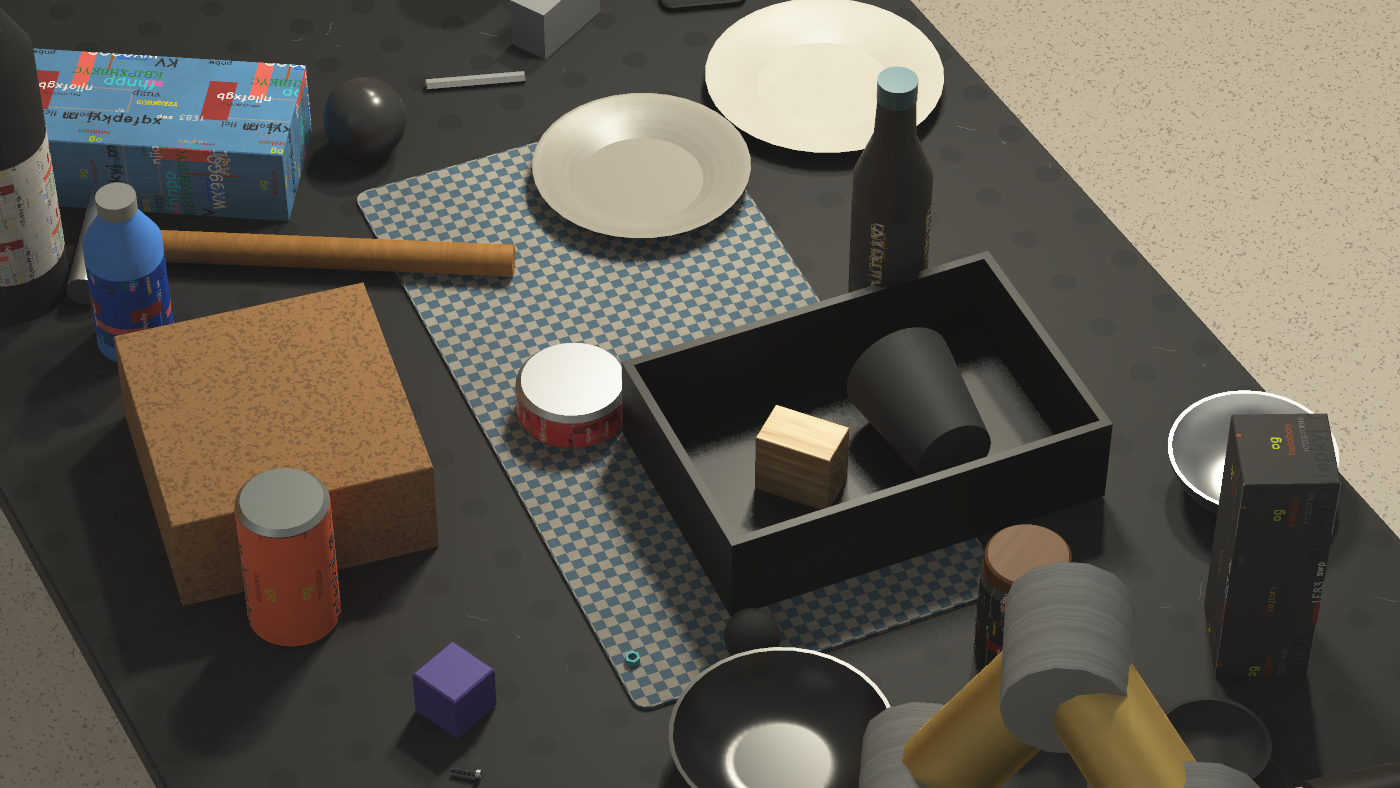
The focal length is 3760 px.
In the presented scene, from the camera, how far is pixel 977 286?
2853 mm

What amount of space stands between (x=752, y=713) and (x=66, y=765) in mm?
1180

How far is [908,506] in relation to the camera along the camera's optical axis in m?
2.679

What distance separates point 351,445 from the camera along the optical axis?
2.687 m

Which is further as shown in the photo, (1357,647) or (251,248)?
(251,248)

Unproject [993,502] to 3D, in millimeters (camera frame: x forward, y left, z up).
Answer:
(2716, -212, -78)

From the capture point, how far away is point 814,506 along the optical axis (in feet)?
9.024

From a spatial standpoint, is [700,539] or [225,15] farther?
[225,15]

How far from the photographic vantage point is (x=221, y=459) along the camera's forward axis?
8.784ft

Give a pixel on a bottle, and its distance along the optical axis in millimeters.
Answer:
(891,189), 2786 millimeters

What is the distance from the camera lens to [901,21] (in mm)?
3128

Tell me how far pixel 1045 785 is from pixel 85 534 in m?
0.723

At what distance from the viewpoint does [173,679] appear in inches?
104.03

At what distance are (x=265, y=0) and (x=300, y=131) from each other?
0.216m

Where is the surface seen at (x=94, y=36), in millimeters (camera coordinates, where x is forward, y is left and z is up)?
(3140, 505, 298)

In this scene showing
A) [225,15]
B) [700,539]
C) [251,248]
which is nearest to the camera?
[700,539]

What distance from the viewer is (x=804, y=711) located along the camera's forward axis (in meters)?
2.615

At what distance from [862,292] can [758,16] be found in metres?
0.409
